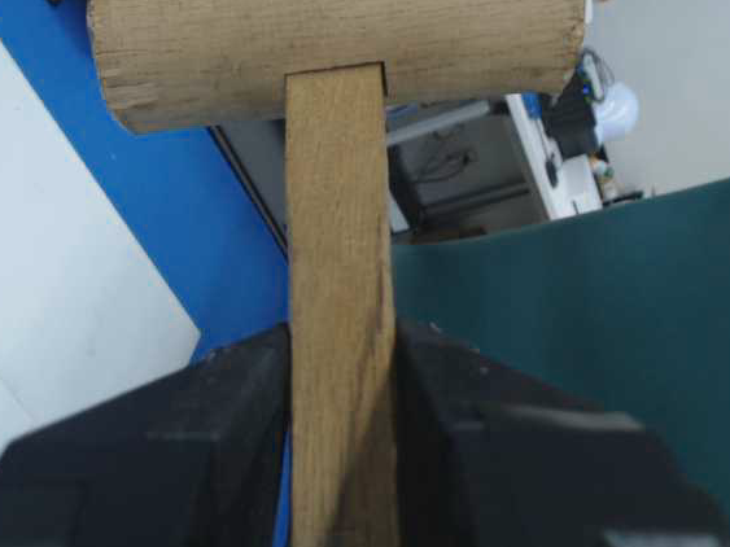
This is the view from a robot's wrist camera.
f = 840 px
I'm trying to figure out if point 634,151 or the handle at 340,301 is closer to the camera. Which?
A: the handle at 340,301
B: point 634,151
A
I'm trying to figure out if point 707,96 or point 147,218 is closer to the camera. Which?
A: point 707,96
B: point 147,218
B
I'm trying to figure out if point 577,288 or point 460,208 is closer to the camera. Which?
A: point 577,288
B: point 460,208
A
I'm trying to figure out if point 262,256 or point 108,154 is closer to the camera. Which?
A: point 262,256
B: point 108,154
B
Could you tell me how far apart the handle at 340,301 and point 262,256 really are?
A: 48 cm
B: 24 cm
A
